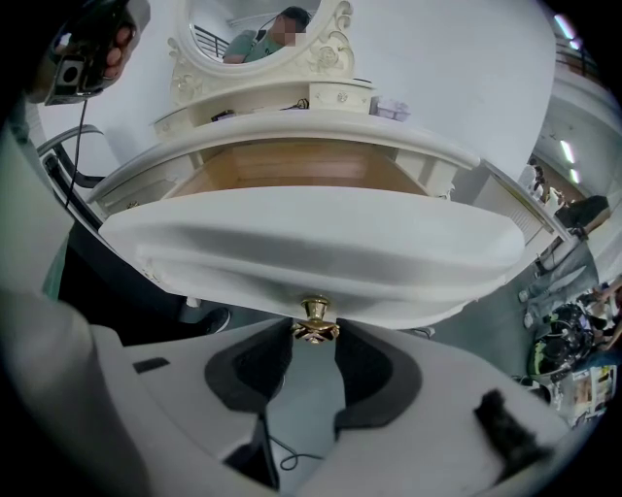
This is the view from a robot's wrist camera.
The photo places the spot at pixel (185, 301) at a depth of 661 mm.
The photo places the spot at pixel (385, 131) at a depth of 134 mm.
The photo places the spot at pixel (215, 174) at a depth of 215 mm.
